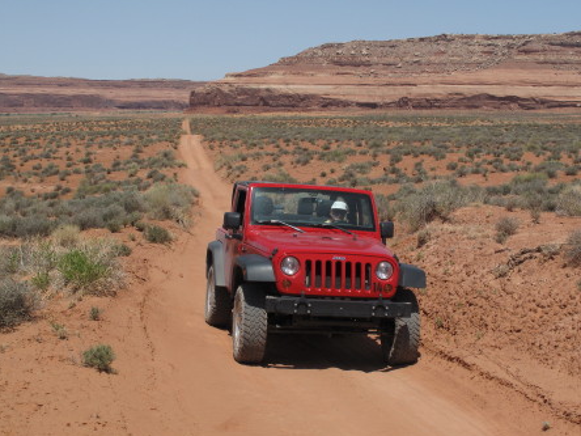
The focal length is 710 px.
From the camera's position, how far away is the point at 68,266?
33.0ft

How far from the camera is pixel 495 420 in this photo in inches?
260

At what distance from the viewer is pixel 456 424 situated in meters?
6.46

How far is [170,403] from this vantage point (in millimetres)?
6563

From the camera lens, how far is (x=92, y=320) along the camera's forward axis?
8.85 metres

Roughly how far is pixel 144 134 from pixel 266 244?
51.9m

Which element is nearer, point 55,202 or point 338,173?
point 55,202

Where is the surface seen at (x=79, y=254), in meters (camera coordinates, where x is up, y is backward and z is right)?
(-0.52, -10.16, -3.01)

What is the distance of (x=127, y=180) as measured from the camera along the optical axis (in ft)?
98.6

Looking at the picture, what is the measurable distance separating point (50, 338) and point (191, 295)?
3.78 m

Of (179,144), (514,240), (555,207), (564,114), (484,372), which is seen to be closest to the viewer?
(484,372)

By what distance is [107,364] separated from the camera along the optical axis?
7217 mm

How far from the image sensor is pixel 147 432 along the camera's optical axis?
5.78m

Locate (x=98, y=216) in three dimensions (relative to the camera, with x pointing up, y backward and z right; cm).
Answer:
(3, -1664, -447)

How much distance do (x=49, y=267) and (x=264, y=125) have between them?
189 feet

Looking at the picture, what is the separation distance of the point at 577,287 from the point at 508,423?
303cm

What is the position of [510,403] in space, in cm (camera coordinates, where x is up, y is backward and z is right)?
(-185, -697, 219)

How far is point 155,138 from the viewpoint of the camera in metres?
53.6

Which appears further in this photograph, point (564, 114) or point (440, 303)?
point (564, 114)

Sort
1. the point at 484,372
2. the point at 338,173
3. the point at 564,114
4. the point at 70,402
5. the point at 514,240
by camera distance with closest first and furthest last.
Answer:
the point at 70,402 → the point at 484,372 → the point at 514,240 → the point at 338,173 → the point at 564,114

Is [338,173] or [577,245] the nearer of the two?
[577,245]

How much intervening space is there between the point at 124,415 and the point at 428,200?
1021 centimetres

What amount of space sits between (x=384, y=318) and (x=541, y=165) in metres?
23.2
